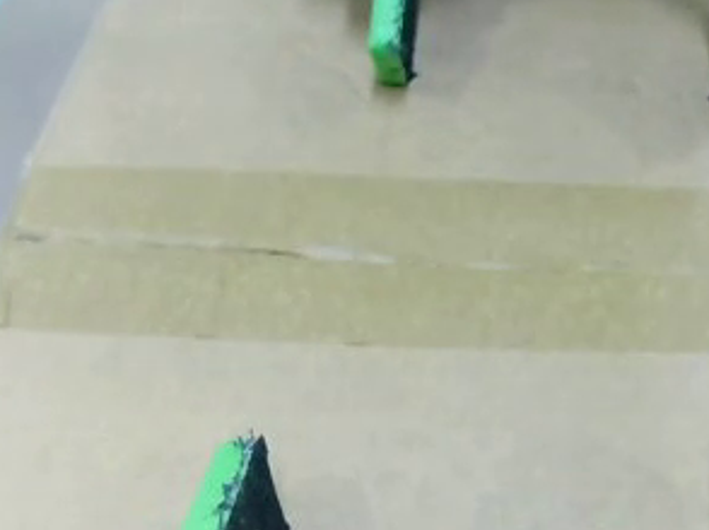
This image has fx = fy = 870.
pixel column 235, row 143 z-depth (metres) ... 0.219
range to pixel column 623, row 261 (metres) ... 0.189
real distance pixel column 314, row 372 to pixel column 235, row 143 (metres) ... 0.070
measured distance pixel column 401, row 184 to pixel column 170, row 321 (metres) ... 0.063
